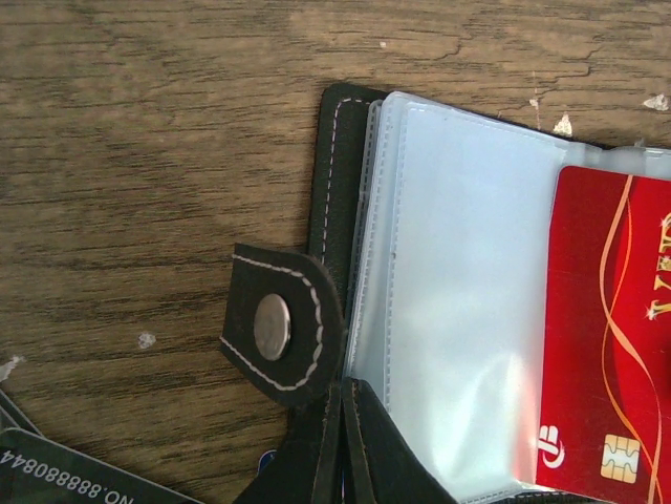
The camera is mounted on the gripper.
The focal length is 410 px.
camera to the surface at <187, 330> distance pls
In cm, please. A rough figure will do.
9
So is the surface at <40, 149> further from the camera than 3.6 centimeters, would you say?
yep
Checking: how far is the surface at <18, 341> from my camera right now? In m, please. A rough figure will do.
0.08
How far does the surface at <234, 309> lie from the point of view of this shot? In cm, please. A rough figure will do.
9
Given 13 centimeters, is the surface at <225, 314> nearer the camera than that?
yep
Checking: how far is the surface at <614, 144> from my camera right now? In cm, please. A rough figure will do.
13
